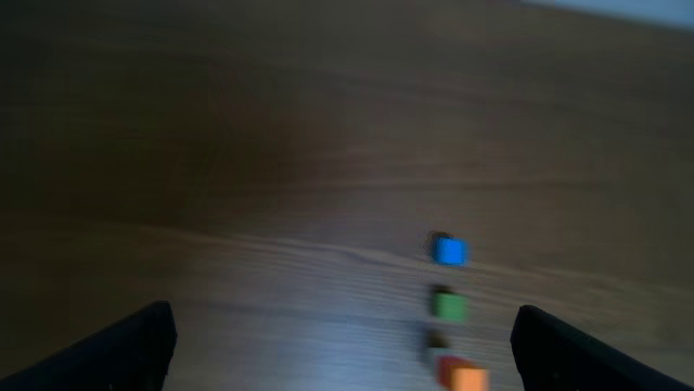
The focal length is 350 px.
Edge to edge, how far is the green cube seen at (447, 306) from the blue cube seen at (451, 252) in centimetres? 3
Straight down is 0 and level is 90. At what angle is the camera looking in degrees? 15
